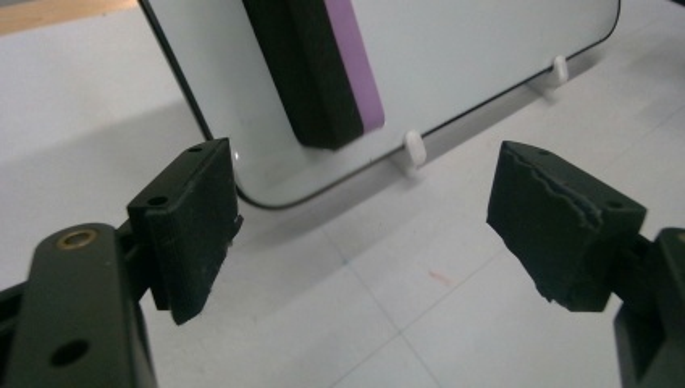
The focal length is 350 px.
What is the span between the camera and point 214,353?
0.573ft

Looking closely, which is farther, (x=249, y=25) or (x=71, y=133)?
(x=71, y=133)

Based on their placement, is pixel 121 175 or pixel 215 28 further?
pixel 121 175

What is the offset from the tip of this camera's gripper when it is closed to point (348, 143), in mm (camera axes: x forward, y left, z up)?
(50, 2, 18)

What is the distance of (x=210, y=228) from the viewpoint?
0.292 ft

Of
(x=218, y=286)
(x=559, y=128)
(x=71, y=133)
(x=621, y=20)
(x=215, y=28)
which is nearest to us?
(x=215, y=28)

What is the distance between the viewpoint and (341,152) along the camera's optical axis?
0.207 meters

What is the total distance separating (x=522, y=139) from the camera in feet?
0.919

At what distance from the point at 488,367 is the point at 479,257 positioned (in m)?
0.063

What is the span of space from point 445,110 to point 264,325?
0.178m

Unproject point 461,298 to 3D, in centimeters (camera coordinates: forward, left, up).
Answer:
(20.2, -6.8, -6.0)

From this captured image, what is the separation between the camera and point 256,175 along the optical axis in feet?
0.604

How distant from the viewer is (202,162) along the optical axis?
0.090 metres

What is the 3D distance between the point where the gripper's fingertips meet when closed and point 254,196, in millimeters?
93

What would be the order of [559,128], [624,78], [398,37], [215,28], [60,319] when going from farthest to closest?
1. [624,78]
2. [559,128]
3. [398,37]
4. [215,28]
5. [60,319]

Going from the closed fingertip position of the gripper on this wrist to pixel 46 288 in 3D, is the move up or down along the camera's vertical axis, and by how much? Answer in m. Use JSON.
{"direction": "down", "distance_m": 0.020}

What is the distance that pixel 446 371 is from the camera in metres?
0.179

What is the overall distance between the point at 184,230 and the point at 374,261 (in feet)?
0.484

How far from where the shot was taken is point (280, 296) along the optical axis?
19.4 cm

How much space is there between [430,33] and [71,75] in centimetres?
27.8

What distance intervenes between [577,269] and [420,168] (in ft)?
0.593

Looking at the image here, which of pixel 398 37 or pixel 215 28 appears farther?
pixel 398 37

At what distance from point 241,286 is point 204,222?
0.394 ft

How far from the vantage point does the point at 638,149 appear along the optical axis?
0.285 metres

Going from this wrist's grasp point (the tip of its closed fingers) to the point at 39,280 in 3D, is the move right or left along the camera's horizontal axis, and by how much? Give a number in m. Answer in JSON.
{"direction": "left", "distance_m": 0.056}

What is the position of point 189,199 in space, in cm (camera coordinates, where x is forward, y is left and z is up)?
(7.9, 3.5, -0.1)

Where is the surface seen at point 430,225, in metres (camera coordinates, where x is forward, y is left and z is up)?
(0.228, -0.057, -0.020)
